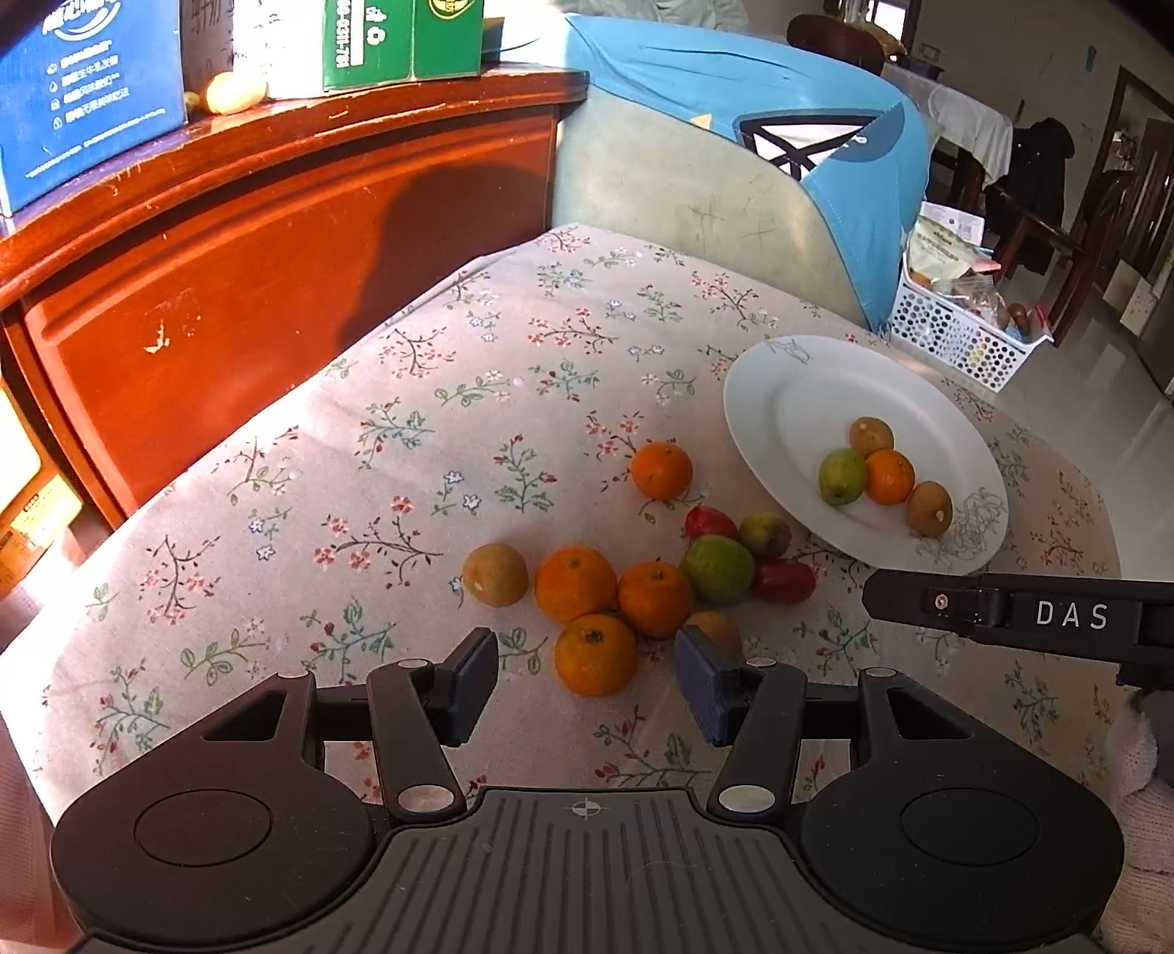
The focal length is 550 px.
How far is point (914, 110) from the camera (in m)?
0.29
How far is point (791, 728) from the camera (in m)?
0.08
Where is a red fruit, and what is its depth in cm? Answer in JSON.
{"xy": [780, 581], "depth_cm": 23.2}
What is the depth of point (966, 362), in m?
1.08
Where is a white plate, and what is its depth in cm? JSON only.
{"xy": [797, 392], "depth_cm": 33.7}
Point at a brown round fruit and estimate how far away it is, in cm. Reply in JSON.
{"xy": [931, 508], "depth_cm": 25.7}
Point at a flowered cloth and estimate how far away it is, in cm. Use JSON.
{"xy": [495, 412], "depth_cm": 30.9}
